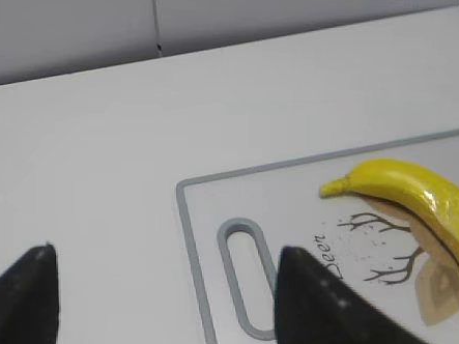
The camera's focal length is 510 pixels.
Tell me whether the jaws would still fall short of the banana once pushed 13 centimetres along their axis.
Answer:
yes
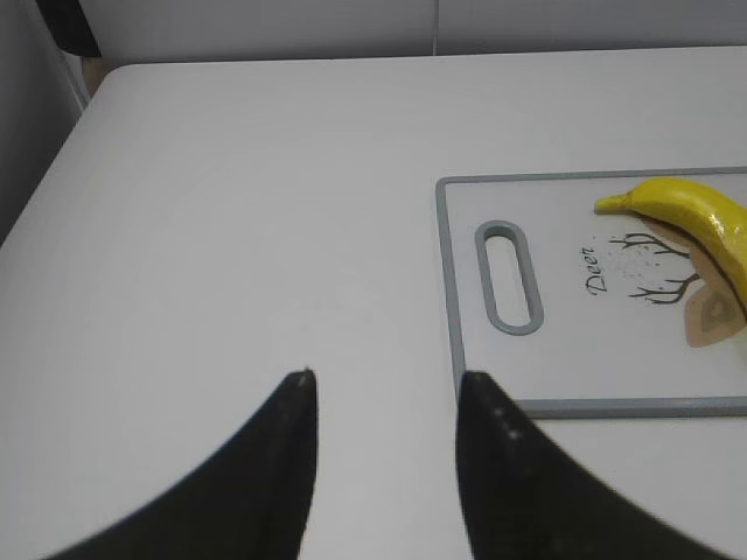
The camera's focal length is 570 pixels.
Tell me whether the jaws would still fall short of the cutting board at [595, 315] once pushed 66 centimetres along their axis.
Answer:
no
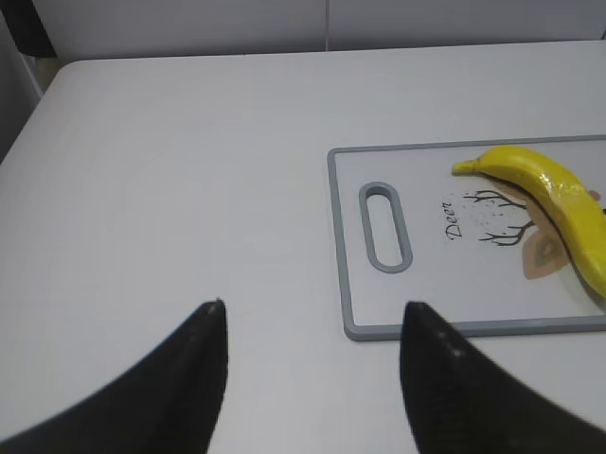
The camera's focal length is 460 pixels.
Tell me whether the jaws would still fall short of the cutting board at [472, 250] once pushed 53 centimetres along their axis.
Answer:
no
